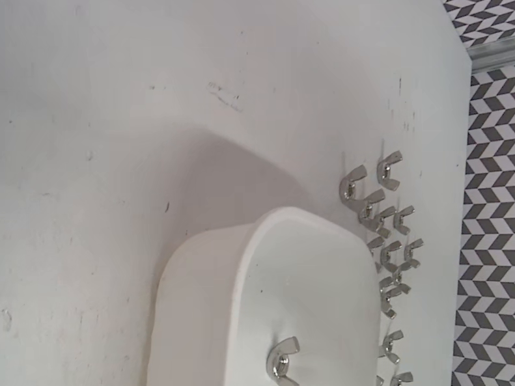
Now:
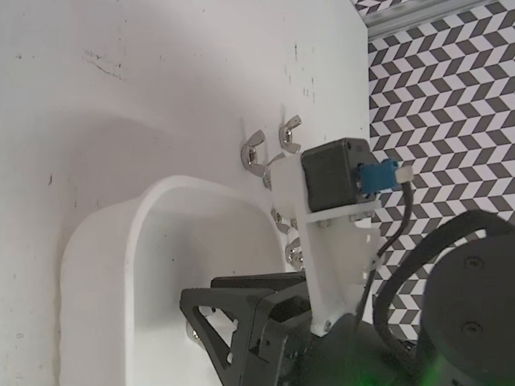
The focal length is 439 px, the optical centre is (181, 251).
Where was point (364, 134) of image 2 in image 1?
[460, 171]
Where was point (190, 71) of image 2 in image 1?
[299, 102]
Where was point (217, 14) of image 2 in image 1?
[328, 45]
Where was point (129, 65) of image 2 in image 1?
[244, 95]
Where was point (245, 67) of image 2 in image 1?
[350, 99]
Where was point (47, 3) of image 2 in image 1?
[178, 34]
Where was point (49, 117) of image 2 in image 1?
[170, 145]
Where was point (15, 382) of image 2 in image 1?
out of view
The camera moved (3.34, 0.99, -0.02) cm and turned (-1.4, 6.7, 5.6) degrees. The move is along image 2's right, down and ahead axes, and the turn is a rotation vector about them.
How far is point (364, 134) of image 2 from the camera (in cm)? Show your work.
In image 1: (460, 171)
Lens distortion: small, but non-square pixels can throw off triangulation
Estimated depth ~ 71.5 cm
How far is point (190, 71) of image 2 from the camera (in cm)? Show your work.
In image 1: (299, 102)
Lens distortion: small, but non-square pixels can throw off triangulation
Estimated depth ~ 35.3 cm
